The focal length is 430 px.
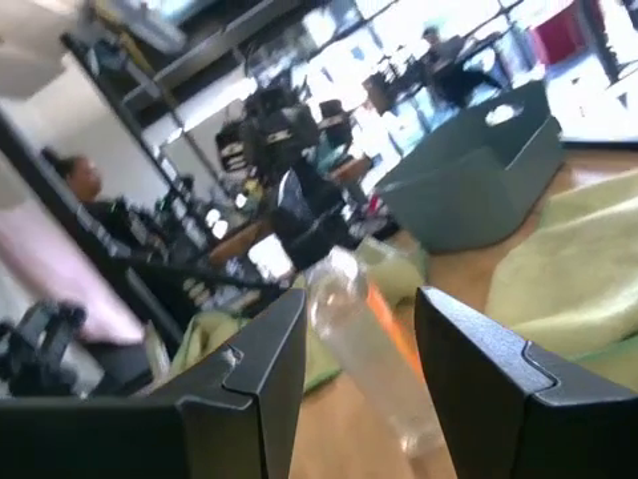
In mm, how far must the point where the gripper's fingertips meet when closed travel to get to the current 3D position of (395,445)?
281

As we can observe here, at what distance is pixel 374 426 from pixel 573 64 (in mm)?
4363

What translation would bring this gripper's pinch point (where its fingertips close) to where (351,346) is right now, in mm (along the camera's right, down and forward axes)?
(9, 53, 180)

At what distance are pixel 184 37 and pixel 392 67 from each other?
2.074 m

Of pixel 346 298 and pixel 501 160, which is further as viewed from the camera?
pixel 501 160

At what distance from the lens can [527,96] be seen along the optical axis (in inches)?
24.90

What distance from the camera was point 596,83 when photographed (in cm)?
321.8

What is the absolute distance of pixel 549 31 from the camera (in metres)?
3.912

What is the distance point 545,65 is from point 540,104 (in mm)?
4100

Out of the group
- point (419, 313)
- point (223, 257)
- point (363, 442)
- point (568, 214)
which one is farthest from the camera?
point (223, 257)

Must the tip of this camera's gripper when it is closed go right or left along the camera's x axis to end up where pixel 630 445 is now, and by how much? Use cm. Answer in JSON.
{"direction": "right", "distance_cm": 1.7}

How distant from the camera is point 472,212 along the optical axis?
0.524 m

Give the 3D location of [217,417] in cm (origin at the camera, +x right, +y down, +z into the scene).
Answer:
(-1.0, 1.7, 4.2)

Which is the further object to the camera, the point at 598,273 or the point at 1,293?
the point at 1,293

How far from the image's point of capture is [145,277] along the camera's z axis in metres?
0.780

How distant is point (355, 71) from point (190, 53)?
1.663 metres

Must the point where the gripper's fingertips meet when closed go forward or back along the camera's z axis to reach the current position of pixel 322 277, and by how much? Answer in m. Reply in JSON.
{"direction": "forward", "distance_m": 0.196}

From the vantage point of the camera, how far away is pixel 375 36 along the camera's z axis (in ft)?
14.028

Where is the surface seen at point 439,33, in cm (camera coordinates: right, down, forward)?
(117.4, -199.9, 415.1)

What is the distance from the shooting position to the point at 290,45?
4.420m

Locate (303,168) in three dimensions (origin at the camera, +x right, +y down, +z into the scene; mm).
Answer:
(-23, -109, 666)

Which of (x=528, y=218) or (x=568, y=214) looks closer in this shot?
(x=568, y=214)

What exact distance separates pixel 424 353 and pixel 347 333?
0.191 m

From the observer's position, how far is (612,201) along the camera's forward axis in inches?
17.27

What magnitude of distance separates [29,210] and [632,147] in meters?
4.139

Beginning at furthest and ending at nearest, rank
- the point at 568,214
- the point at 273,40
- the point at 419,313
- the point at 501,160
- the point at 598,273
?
the point at 273,40, the point at 501,160, the point at 568,214, the point at 598,273, the point at 419,313

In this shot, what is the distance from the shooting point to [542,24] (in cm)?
390.5
